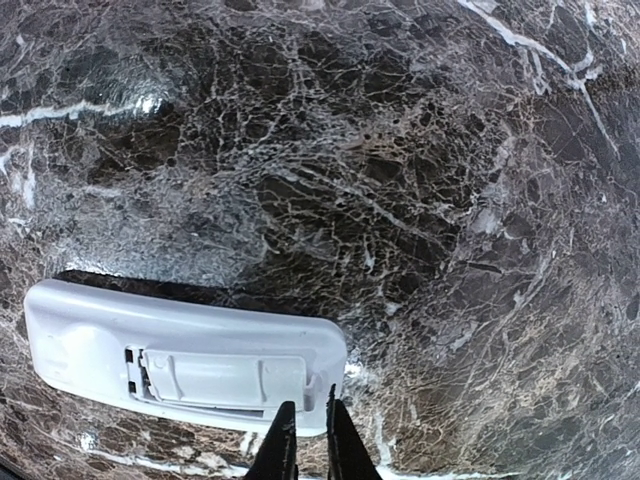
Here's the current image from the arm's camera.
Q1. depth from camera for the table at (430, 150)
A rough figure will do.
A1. 120 millimetres.

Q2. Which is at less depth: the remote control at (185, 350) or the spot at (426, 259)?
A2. The remote control at (185, 350).

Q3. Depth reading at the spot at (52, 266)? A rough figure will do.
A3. 119 millimetres.

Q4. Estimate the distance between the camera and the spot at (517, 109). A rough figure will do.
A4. 119 millimetres.

